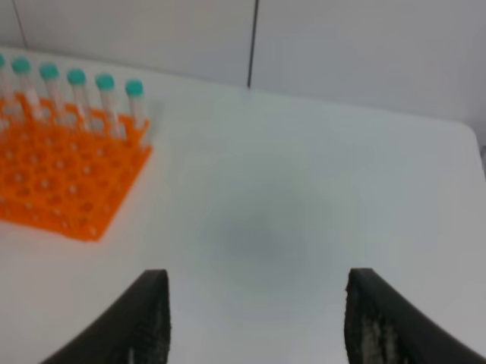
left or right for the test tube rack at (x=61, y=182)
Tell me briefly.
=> Left for the test tube rack at (x=61, y=182).
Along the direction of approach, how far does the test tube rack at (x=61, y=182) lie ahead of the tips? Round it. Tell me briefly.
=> Close to 38 centimeters.
